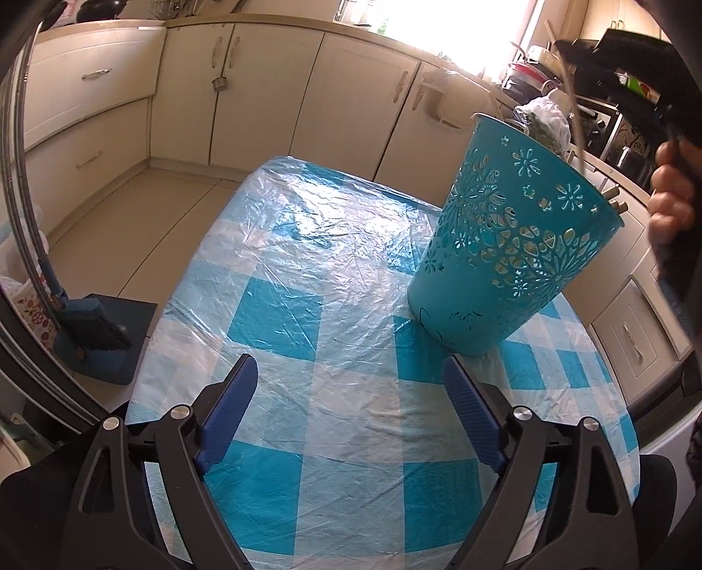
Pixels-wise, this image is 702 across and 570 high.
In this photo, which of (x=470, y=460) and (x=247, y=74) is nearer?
(x=470, y=460)

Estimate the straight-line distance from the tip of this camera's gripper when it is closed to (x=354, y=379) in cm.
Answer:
3.5

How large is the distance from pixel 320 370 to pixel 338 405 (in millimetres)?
24

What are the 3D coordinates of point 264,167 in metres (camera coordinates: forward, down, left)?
(0.308, -0.149, 0.107)

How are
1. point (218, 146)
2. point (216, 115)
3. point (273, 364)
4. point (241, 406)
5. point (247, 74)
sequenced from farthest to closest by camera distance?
point (218, 146)
point (216, 115)
point (247, 74)
point (273, 364)
point (241, 406)

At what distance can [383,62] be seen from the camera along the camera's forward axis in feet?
2.401

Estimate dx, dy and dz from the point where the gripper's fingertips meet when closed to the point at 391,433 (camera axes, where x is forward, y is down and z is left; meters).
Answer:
(0.007, 0.051, -0.025)

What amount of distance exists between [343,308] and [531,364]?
0.649 ft

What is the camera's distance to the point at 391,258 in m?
0.261

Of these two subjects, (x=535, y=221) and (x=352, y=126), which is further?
(x=352, y=126)

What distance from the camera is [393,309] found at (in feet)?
0.697

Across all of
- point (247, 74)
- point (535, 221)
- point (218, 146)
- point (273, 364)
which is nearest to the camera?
point (535, 221)

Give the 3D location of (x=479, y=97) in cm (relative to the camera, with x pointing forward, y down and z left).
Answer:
(68.1, -64.6, -44.9)

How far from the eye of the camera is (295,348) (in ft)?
0.523

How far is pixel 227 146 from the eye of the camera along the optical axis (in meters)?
0.968

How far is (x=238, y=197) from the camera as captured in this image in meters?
0.251

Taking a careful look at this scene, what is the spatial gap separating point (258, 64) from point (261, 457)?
1153 millimetres

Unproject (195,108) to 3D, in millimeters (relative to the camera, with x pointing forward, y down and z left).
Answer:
(824, -750, 648)

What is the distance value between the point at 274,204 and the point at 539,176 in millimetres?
235

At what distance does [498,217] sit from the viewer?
13.4 cm

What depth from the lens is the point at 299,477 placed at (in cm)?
10.5

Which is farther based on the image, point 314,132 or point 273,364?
point 314,132

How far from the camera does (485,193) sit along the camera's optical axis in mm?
138

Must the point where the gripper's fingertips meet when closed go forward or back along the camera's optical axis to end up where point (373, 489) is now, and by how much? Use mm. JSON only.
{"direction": "back", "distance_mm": 21}

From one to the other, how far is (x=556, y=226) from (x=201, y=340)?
21.0cm

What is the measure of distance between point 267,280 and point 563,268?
0.200m

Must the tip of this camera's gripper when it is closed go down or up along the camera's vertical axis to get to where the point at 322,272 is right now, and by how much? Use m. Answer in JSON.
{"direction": "up", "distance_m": 0.045}
